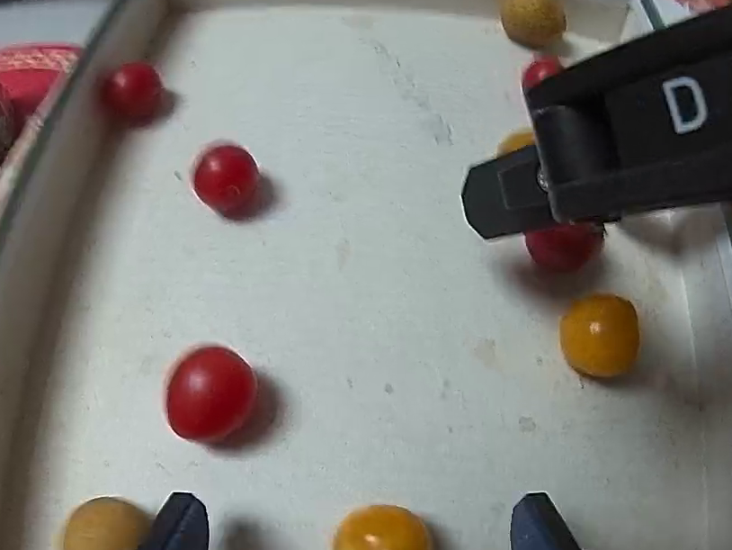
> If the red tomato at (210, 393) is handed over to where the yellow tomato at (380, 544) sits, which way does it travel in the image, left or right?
right
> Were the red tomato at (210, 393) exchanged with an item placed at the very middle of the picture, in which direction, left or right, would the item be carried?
left
